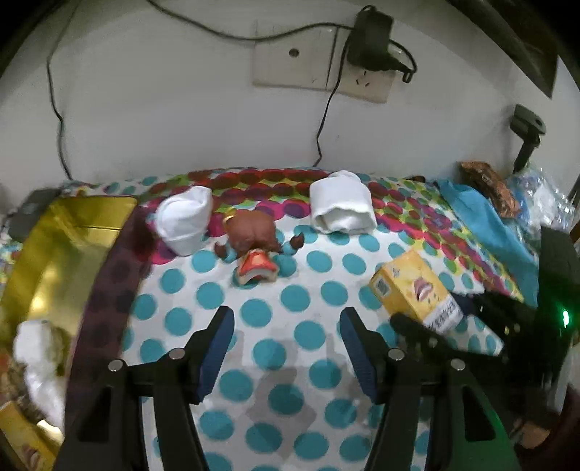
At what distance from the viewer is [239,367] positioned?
139 millimetres

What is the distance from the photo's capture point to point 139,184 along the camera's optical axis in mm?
244

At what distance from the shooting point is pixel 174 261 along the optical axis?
184mm

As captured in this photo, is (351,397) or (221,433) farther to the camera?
(351,397)

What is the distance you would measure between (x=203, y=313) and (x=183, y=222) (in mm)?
74

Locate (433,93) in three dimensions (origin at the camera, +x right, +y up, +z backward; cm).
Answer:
(20.8, 22.1, -20.1)

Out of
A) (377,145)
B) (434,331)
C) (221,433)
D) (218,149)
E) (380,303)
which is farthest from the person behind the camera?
(377,145)

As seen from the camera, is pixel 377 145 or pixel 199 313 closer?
pixel 199 313

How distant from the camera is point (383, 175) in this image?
322mm

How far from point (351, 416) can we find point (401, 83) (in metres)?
0.356

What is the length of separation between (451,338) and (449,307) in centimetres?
4.5

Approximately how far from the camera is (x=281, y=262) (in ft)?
0.647

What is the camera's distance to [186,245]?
17.9 cm

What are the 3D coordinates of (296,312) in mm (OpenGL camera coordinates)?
(8, -49, -170)

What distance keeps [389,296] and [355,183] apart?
0.118 metres

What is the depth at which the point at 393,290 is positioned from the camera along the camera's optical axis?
0.533 feet

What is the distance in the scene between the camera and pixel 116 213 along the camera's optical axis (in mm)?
170

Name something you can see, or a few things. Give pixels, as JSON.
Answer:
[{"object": "gold tin", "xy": [54, 254]}]
